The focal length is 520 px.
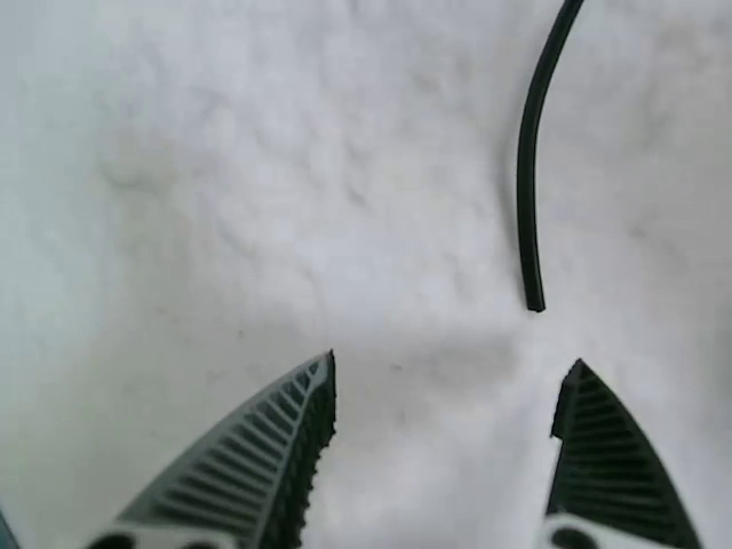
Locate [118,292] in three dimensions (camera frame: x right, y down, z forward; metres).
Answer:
(-0.083, 0.006, 0.174)

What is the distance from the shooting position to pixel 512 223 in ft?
0.455

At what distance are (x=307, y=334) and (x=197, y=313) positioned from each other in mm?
38

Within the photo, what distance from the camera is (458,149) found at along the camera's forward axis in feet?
0.462

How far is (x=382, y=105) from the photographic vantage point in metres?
0.145

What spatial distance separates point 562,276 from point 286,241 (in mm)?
79

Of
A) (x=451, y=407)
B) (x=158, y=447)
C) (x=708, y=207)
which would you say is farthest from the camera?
(x=158, y=447)

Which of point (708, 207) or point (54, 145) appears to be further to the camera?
point (54, 145)

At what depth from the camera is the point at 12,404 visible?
7.48 inches

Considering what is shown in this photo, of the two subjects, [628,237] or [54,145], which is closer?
[628,237]

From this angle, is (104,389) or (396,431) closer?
(396,431)

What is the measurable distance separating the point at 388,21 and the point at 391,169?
0.132 feet

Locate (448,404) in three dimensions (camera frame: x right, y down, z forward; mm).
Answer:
(23, 37, 147)

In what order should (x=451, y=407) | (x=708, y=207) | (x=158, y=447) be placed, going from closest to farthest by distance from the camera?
(x=708, y=207) < (x=451, y=407) < (x=158, y=447)

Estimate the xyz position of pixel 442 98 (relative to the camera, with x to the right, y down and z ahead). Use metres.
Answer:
(0.020, -0.048, 0.141)

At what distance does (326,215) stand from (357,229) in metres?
0.010

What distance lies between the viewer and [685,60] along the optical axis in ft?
0.409

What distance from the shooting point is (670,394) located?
0.132 metres

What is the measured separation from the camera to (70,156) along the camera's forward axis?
175 millimetres

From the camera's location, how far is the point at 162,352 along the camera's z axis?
6.73 inches

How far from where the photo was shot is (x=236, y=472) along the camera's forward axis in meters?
0.088

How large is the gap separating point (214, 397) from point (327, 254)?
2.39 inches
